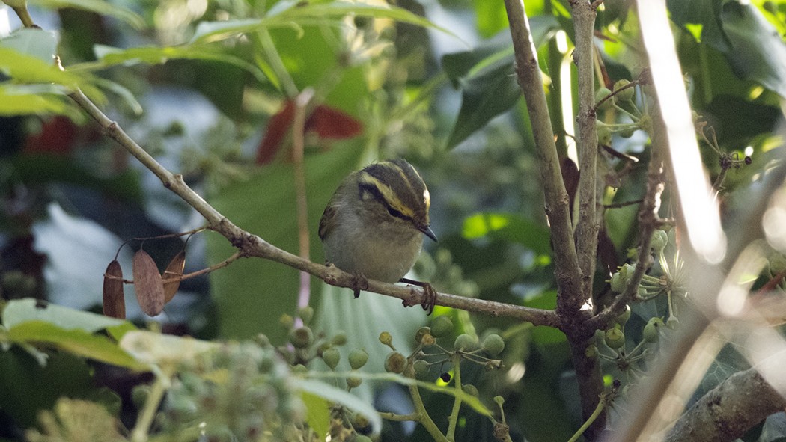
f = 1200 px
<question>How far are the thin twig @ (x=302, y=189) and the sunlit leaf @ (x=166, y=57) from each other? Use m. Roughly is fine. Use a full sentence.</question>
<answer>The vector from the thin twig @ (x=302, y=189) to the sunlit leaf @ (x=166, y=57) has a length of 0.17 metres.</answer>
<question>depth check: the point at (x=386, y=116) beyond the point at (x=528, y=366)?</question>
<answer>yes</answer>
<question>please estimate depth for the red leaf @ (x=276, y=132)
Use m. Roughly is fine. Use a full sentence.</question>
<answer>The camera depth at the red leaf @ (x=276, y=132) is 0.68 metres.</answer>
